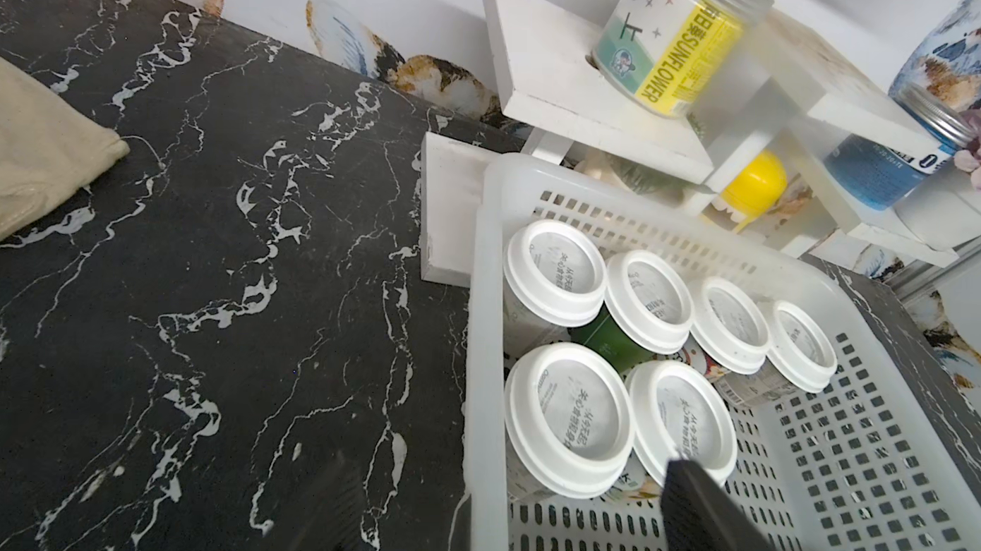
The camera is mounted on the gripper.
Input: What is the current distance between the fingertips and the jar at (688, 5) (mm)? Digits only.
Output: 271
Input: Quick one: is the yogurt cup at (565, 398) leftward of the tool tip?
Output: no
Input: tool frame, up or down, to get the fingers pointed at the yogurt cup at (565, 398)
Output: down
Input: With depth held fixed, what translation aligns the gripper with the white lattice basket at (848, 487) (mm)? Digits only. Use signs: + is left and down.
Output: (-248, 239)
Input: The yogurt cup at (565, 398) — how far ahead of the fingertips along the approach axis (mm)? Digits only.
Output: 116
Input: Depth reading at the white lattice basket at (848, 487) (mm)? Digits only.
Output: 352
